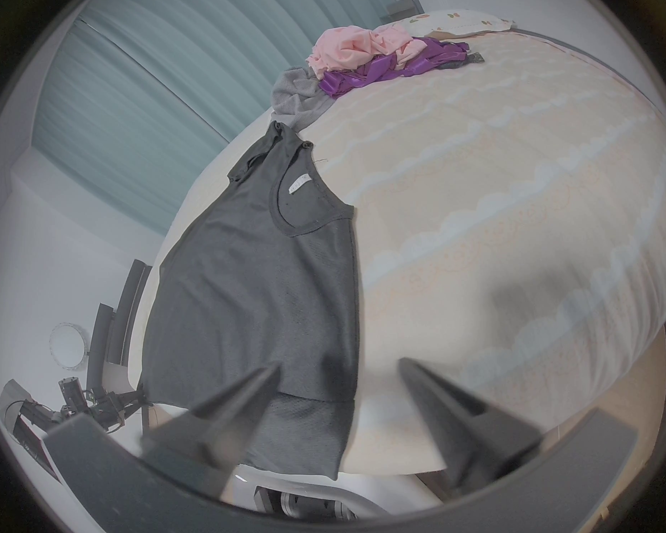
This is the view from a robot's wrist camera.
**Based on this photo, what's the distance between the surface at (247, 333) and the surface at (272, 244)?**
approx 0.090 meters

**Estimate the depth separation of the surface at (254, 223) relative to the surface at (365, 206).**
Estimated 0.078 meters.

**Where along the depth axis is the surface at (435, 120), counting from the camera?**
It's about 0.148 meters away.

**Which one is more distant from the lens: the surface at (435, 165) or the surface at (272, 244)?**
The surface at (272, 244) is the more distant one.

